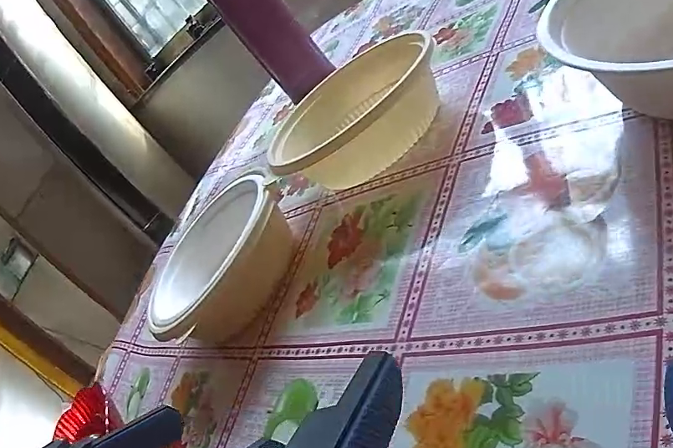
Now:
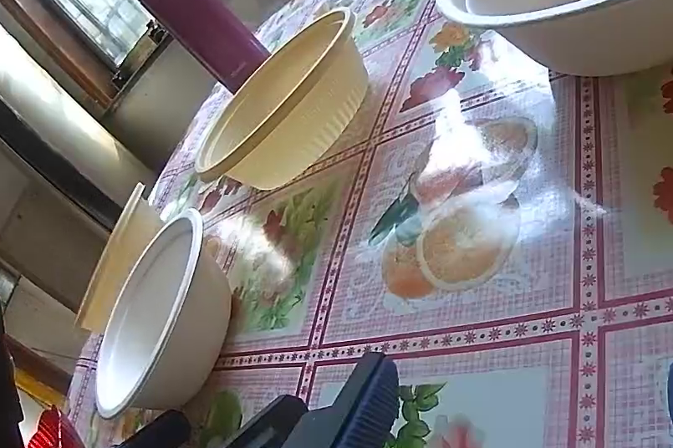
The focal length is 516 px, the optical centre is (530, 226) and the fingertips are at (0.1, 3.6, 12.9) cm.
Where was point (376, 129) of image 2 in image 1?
[458, 146]
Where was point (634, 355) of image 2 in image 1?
out of view
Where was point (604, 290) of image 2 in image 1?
out of view
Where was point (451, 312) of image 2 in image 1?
[545, 312]
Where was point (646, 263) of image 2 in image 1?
out of view
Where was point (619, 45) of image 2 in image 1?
out of view
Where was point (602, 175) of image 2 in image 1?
out of view
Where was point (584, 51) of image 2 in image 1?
[668, 100]
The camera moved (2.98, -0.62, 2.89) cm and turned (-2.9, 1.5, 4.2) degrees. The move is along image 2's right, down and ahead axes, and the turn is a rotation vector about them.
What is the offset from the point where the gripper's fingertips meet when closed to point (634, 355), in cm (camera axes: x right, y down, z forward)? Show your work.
Same point in image 1: out of view, so can't triangulate
Depth ≈ 13.5 cm
Right of the camera = (x - centre x) × depth / focal length = (634 - 530) × 13.5 / 516 = 2.7 cm
Down from the camera = (y - centre y) × depth / focal length = (355 - 226) × 13.5 / 516 = 3.4 cm
From the fingertips = (right, down, depth) - fingertips = (2.7, 3.4, 13.5) - (0.1, 3.6, 12.9) = (2.6, -0.2, 0.6) cm
Between the fingers? maybe
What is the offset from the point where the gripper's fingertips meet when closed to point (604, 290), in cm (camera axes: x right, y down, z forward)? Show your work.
Same point in image 1: out of view, so can't triangulate
Depth ≈ 15.2 cm
Right of the camera = (x - centre x) × depth / focal length = (604 - 530) × 15.2 / 516 = 2.2 cm
Down from the camera = (y - centre y) × depth / focal length = (290 - 226) × 15.2 / 516 = 1.9 cm
From the fingertips = (right, down, depth) - fingertips = (2.2, 1.9, 15.2) - (0.1, 3.6, 12.9) = (2.1, -1.7, 2.3) cm
Between the fingers? no
